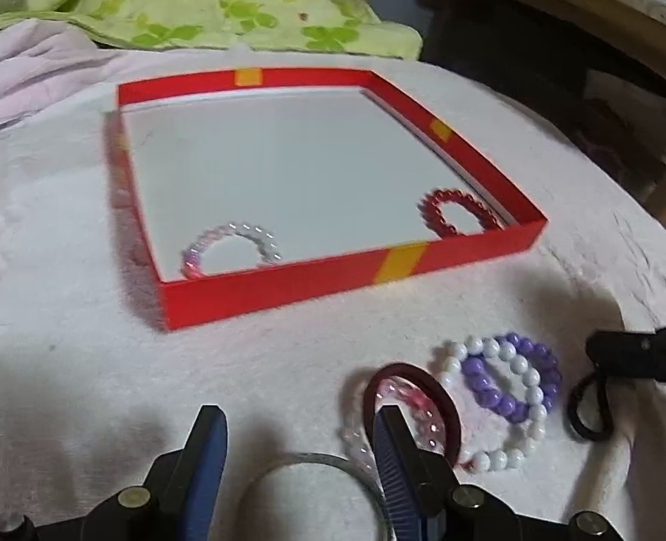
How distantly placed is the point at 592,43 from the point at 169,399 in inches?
41.74

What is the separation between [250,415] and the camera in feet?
0.563

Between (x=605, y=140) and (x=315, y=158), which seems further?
(x=605, y=140)

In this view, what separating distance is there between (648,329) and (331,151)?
0.300m

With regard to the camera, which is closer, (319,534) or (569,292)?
(319,534)

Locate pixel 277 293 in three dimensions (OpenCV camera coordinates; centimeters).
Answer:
(-2.7, 1.1, 20.7)

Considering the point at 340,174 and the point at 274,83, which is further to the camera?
the point at 274,83

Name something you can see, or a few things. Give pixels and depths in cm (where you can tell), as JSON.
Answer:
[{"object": "silver bangle", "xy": [317, 530]}, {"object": "red box", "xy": [297, 286], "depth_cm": 20.9}]

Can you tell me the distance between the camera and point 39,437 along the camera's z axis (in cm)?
13.8

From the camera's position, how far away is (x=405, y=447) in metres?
0.095

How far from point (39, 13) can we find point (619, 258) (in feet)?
2.662

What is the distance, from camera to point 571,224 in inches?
14.65

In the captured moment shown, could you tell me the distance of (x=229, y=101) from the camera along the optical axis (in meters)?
0.373

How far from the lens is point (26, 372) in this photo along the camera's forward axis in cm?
15.8

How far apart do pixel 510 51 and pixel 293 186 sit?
99.4cm

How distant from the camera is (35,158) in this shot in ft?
0.920

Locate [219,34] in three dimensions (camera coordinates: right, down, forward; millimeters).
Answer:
(-163, -363, 562)

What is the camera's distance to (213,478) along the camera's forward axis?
9.4cm
